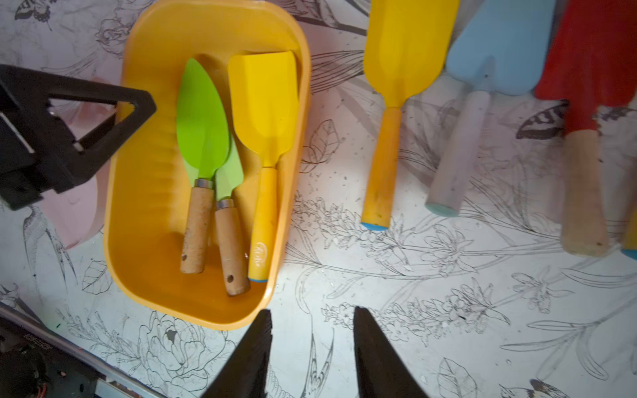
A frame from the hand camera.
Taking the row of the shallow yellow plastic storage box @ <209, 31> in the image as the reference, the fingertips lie below it.
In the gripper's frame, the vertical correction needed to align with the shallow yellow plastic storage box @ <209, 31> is 12.2 cm up.
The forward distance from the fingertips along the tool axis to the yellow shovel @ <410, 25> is 17.8 cm.
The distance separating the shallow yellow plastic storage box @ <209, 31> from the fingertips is 23.7 cm.
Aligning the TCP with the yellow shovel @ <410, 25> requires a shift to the right.
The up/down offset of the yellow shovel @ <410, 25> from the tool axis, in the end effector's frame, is 12.5 cm up.
